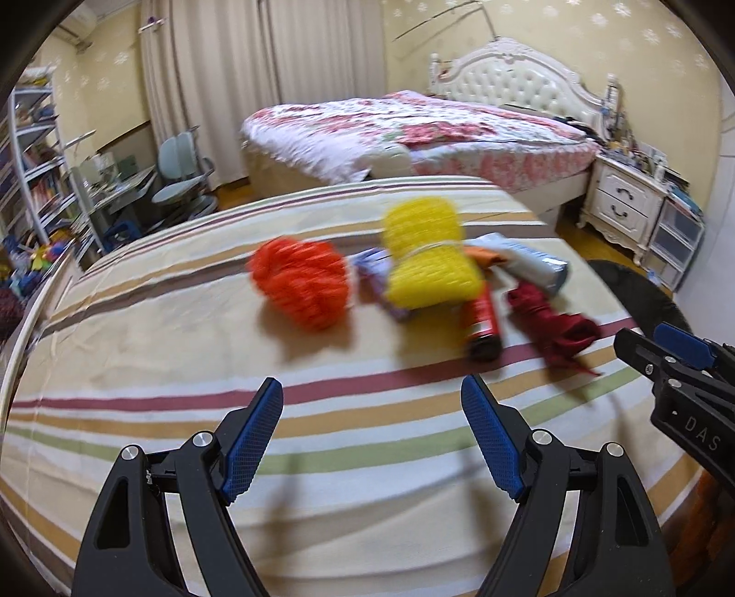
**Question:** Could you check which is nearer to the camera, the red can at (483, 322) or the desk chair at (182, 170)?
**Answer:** The red can.

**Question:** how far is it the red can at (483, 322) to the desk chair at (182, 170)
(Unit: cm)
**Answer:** 255.8 cm.

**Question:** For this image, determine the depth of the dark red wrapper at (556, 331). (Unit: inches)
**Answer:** 5.4 in.

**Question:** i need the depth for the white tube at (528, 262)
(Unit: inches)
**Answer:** 7.4 in.

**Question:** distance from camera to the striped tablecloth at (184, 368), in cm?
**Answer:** 16.4 cm.

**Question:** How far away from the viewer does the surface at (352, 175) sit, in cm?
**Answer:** 57.7 cm.

